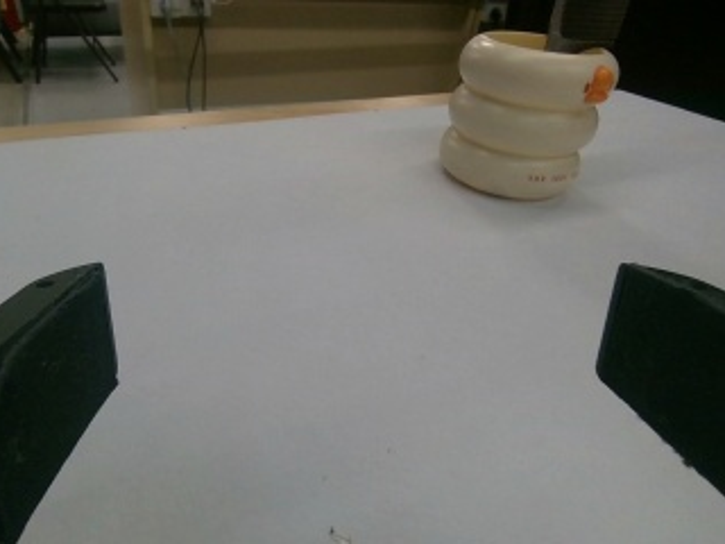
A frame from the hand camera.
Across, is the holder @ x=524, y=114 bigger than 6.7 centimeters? Yes.
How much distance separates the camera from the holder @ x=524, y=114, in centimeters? 32
